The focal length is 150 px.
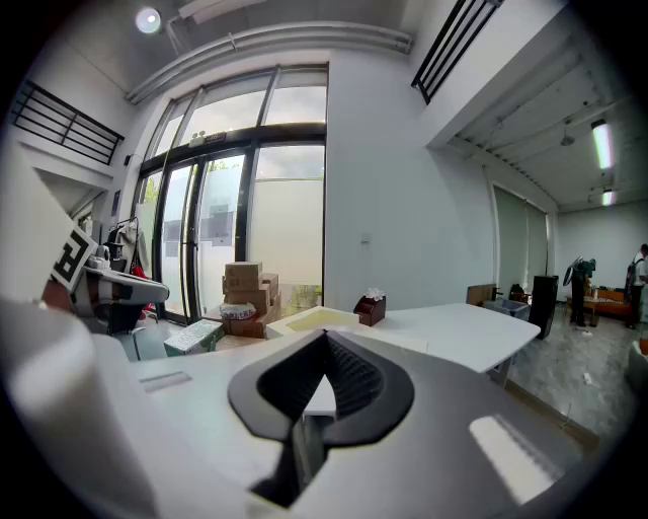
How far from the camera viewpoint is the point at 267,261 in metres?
1.69

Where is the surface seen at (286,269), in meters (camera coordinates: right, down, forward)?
(-0.455, 0.148, 1.696)

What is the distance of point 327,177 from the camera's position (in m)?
1.35

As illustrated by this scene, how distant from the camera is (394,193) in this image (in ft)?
4.52

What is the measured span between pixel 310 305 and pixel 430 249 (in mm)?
1456

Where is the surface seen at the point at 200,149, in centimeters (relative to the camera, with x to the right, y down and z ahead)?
(-178.1, -151.6, 154.2)

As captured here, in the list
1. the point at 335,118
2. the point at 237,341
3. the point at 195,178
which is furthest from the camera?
the point at 195,178

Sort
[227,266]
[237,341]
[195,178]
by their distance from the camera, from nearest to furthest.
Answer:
[237,341] → [227,266] → [195,178]

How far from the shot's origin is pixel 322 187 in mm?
1680

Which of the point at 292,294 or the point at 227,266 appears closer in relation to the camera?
the point at 227,266

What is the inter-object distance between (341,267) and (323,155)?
4.520 feet

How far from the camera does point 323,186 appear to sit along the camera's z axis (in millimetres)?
1629

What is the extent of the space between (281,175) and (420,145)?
5.533 feet

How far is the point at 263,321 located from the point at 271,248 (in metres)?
0.97

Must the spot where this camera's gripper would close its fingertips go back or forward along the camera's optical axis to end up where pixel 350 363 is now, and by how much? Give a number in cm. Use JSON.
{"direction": "back", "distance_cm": 3.1}

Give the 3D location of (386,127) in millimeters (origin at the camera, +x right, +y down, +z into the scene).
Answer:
(679, -1459, 1362)

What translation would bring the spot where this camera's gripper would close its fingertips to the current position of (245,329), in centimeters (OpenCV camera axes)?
(-49.2, 40.5, 72.3)

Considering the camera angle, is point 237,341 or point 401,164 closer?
point 237,341

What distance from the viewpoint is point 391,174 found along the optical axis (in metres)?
1.37

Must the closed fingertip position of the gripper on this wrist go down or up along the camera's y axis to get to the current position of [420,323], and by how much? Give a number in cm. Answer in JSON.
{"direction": "down", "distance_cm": 27.6}

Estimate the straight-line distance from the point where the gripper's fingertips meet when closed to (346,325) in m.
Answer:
0.62

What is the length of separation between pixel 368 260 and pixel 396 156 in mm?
1148

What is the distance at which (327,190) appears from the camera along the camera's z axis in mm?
1358

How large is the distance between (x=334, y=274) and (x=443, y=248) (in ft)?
3.97

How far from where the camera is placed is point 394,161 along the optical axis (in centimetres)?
137.2

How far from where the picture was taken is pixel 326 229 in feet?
4.48

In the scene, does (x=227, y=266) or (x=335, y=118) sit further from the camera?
(x=335, y=118)
